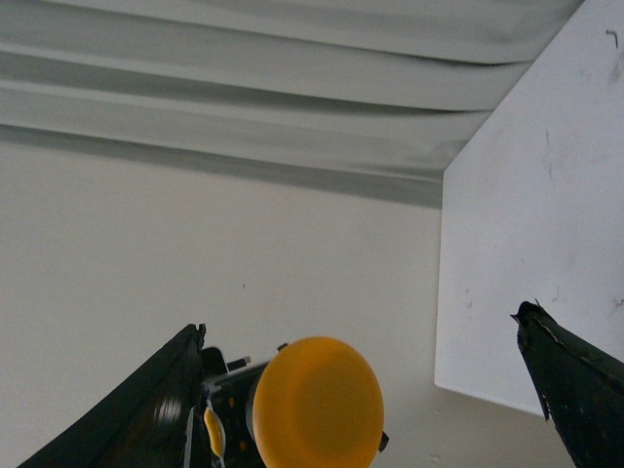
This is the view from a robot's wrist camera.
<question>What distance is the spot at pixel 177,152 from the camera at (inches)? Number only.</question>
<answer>34.8</answer>
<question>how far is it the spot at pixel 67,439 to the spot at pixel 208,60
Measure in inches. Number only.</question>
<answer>23.2</answer>
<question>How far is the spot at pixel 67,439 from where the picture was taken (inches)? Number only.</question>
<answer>2.5</answer>
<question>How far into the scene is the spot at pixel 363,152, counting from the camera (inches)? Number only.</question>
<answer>32.3</answer>
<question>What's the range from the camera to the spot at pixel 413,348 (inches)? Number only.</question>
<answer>31.9</answer>
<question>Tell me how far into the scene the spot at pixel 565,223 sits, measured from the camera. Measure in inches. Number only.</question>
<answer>17.8</answer>
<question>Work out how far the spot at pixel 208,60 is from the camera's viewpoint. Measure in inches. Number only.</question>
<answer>22.2</answer>
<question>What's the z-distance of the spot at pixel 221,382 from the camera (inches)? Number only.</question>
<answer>5.8</answer>
